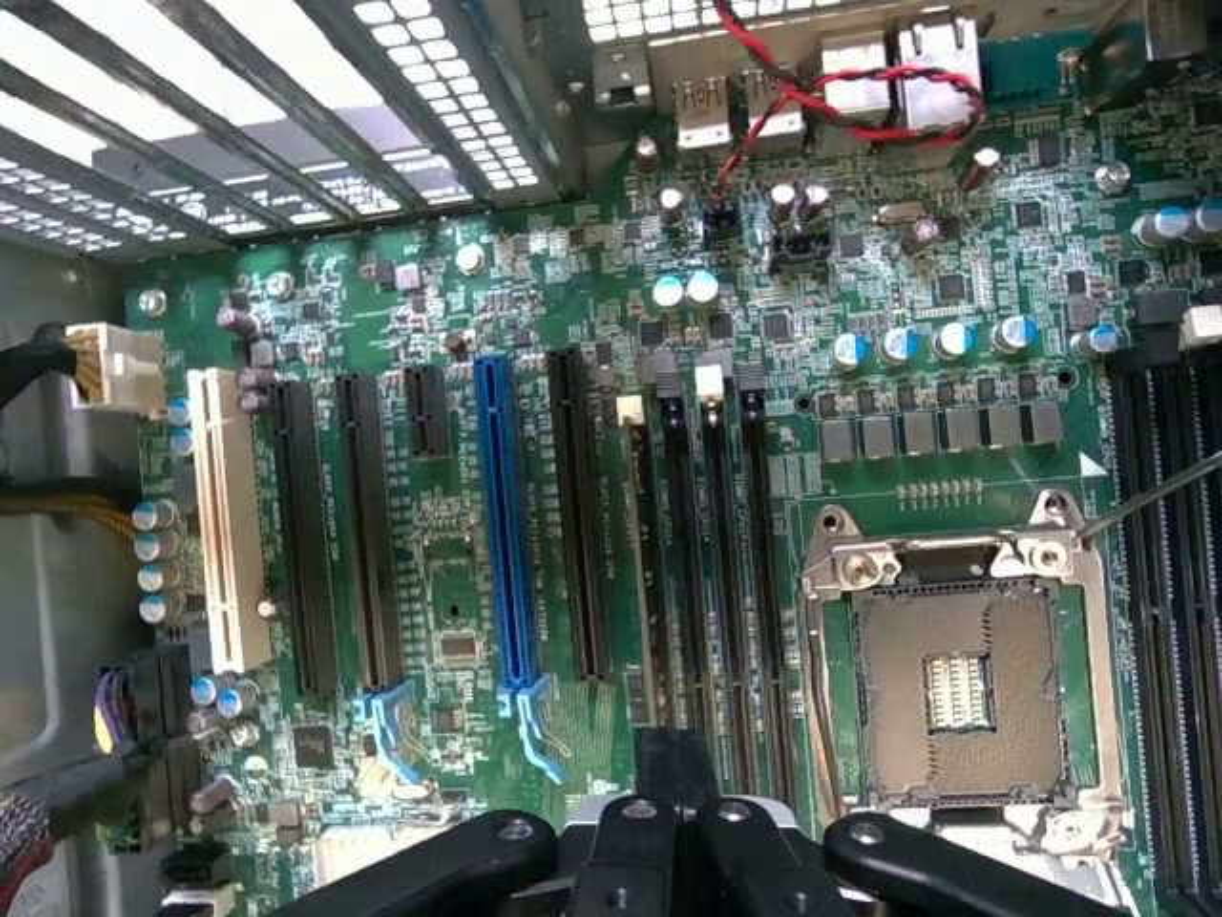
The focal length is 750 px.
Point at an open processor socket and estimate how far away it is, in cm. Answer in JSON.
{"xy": [953, 686], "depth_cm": 19.7}
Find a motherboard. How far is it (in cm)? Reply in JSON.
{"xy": [457, 631], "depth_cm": 21.6}
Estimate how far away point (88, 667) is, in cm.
21.1
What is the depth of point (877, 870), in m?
0.085
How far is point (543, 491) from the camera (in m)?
0.213
